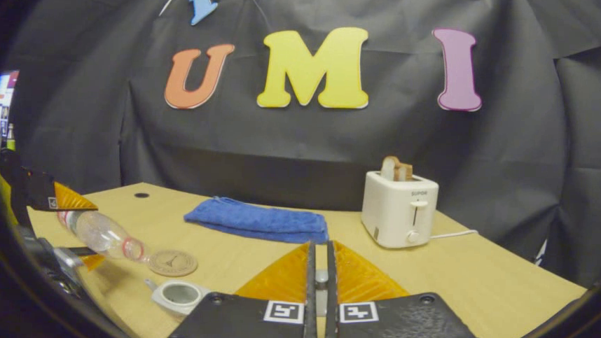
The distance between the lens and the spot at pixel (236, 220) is 521 mm.
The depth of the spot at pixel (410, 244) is 414 mm.
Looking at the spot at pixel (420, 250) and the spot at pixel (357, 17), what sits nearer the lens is the spot at pixel (420, 250).
